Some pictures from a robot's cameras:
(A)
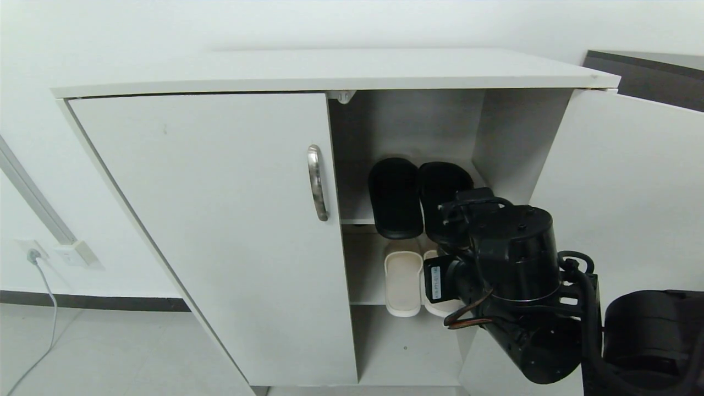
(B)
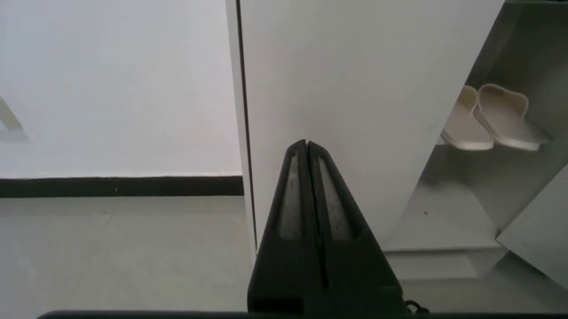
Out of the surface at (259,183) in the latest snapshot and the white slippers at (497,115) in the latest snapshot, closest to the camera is the surface at (259,183) in the latest snapshot.
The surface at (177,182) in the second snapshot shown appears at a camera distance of 27.2 in.
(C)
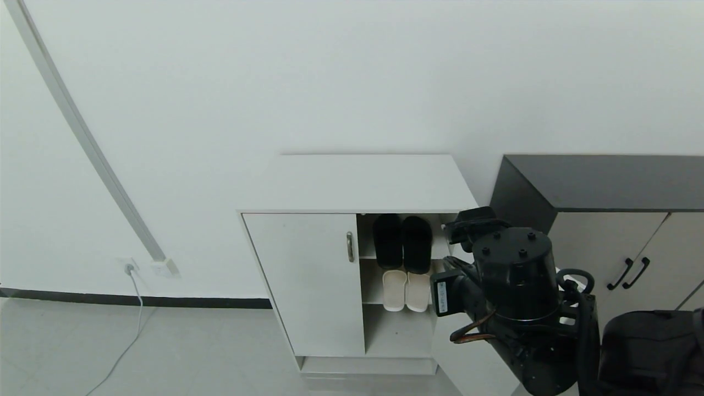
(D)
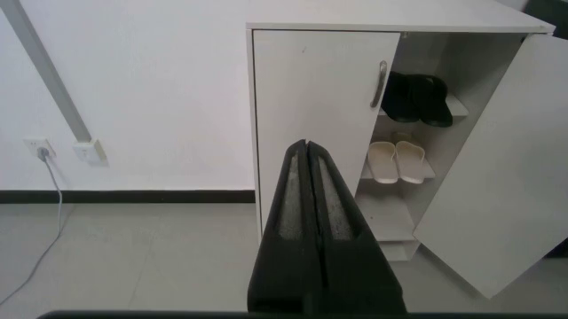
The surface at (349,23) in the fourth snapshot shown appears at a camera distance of 16.1 in.
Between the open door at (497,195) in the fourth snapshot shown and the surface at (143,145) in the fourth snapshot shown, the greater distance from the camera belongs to the surface at (143,145) in the fourth snapshot shown.
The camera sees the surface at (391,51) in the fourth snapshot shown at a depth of 17.4 in.
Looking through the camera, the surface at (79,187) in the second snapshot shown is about 27.2 in away.
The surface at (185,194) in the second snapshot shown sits 28.1 in from the camera.
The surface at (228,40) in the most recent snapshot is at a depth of 26.3 in.
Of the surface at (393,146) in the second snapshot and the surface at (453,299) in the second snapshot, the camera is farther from the surface at (453,299) in the second snapshot.
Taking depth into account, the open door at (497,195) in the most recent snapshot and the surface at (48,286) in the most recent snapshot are 45.0 in apart.
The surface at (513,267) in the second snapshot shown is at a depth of 24.0 in.
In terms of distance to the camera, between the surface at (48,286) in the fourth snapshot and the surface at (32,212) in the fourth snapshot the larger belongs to the surface at (32,212) in the fourth snapshot.
